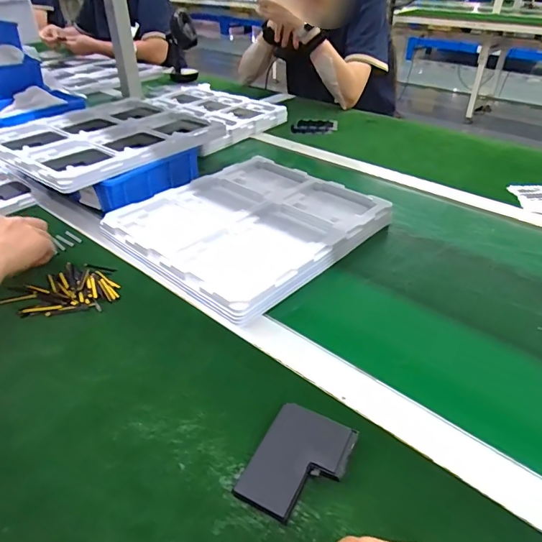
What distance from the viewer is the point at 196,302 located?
0.479m

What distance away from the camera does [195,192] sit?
651mm

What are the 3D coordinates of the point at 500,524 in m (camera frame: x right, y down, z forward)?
(0.162, 0.179, 0.308)

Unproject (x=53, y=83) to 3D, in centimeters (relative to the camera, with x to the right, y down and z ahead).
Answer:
(-55.6, -48.1, 111.9)

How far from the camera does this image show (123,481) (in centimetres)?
33.1

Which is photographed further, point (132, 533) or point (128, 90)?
point (128, 90)

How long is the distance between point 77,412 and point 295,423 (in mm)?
187

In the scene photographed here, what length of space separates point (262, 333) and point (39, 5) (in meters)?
1.880

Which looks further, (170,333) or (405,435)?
(170,333)

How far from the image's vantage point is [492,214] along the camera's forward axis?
65.9 cm

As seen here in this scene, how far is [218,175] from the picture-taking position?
710mm

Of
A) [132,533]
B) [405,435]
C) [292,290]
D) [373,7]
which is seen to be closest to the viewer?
[132,533]

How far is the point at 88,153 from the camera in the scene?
25.49 inches

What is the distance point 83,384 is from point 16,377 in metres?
0.060

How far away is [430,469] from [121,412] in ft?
0.847

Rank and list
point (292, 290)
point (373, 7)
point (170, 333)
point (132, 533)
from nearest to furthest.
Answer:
point (132, 533) < point (170, 333) < point (292, 290) < point (373, 7)

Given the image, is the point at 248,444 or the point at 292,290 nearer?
the point at 248,444

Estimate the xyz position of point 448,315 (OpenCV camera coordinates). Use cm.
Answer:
(20.3, 5.1, 50.2)

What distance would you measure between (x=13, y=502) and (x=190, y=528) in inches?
5.09

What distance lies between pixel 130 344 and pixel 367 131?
0.735 metres

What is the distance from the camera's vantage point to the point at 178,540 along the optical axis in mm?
297

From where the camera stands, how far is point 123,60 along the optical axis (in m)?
1.039

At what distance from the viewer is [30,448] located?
0.344 metres
